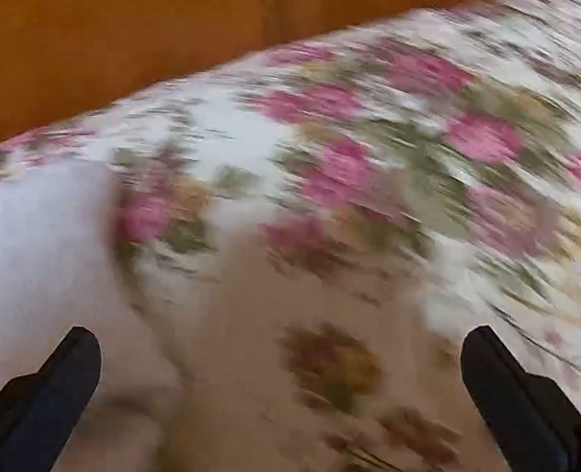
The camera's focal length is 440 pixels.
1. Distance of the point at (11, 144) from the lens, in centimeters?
~31.7 centimeters
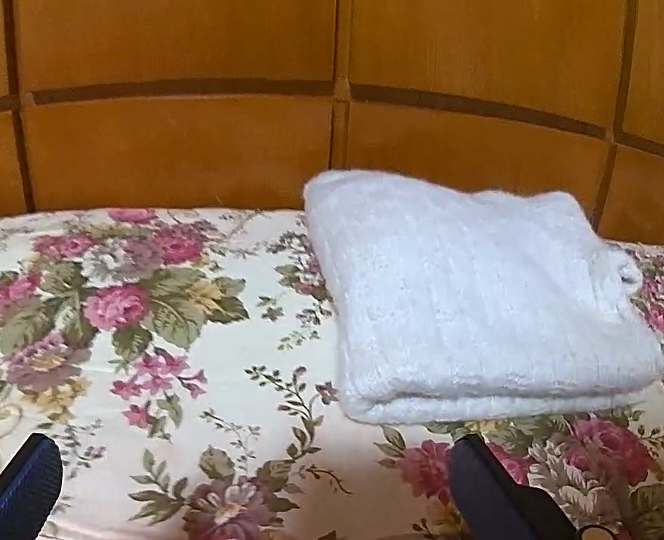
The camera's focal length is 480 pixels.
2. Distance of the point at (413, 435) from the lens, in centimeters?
~25.0 centimeters
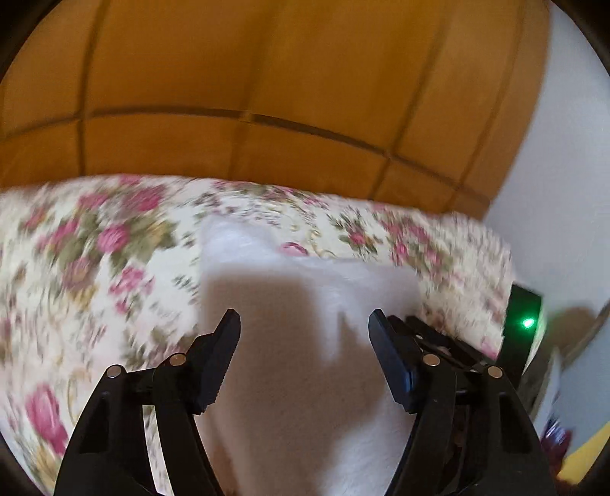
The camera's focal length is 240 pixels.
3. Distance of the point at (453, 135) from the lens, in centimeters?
~56.5 centimeters
